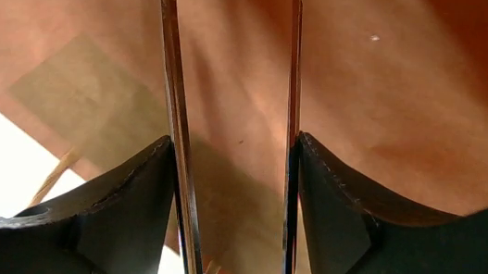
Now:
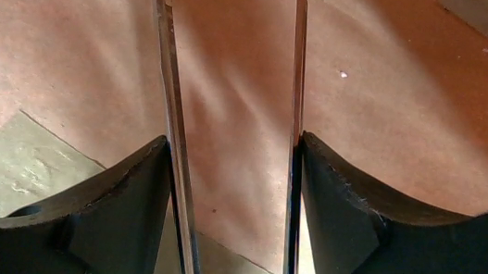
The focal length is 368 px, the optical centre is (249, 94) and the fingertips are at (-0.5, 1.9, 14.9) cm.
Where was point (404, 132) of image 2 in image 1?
[429, 96]
